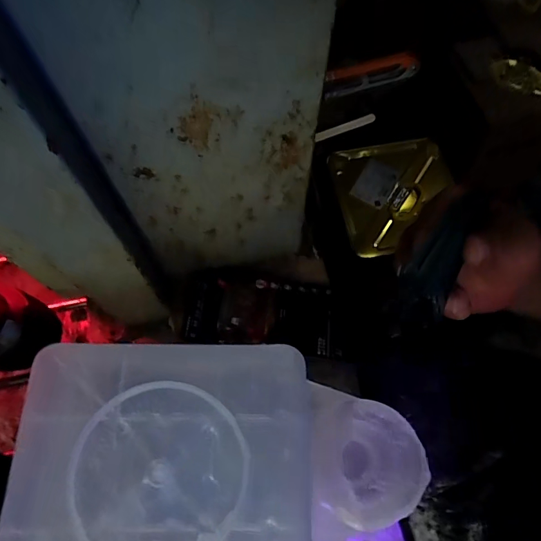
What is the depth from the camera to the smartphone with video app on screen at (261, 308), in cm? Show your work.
Edges: (182, 310), (339, 327)
True size across the view ≈ 15.2 cm
Size in the image = √((339 - 182)² + (327 - 310)²) = 158 px
Focal length ≈ 410 px
Distance = focal length × true size / size in the image = 410 × 15.2 / 158 = 39.4 cm
